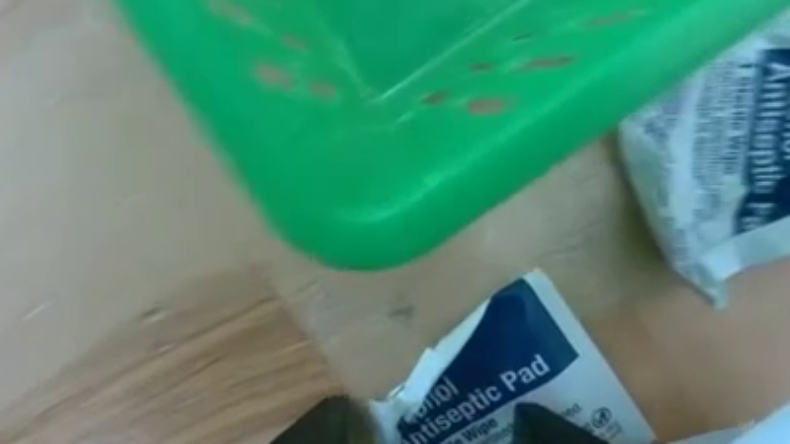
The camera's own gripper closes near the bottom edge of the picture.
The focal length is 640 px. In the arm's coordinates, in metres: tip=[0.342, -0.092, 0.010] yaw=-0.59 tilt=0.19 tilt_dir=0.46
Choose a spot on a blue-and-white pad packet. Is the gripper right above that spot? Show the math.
Blue-and-white pad packet: pixel (759, 147)
Spot straight below the gripper: (438, 426)
Error right in the image ≈ 0.049 m
Error up in the image ≈ 0.046 m
Image right, in the arm's axes = (cos(yaw), sin(yaw)) = (cos(-0.59), sin(-0.59)) = (0.831, -0.556)
Image up, in the arm's axes = (-sin(yaw), cos(yaw)) = (0.556, 0.831)
Move = error right * image right + error up * image up = 0.049 * (0.831, -0.556) + 0.046 * (0.556, 0.831) = (0.066, 0.011) m
Target = tip + move = (0.342, -0.092) + (0.066, 0.011) = (0.408, -0.081) m
Distance to move = sqrt(0.066^2 + 0.011^2) = 0.067 m
Lined up (within 0.02 m)? 0.067 >= 0.02, so no
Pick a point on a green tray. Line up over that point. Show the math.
Green tray: pixel (395, 81)
Spot straight below the gripper: (438, 426)
Error right in the image ≈ -0.008 m
Error up in the image ≈ 0.056 m
Image right, in the arm's axes = (cos(yaw), sin(yaw)) = (cos(-0.59), sin(-0.59)) = (0.831, -0.556)
Image up, in the arm's axes = (-sin(yaw), cos(yaw)) = (0.556, 0.831)
Move = error right * image right + error up * image up = -0.008 * (0.831, -0.556) + 0.056 * (0.556, 0.831) = (0.024, 0.051) m
Target = tip + move = (0.342, -0.092) + (0.024, 0.051) = (0.366, -0.041) m
Distance to move = sqrt(0.024^2 + 0.051^2) = 0.056 m
Lined up before the move (within 0.02 m)? 0.056 >= 0.02, so no
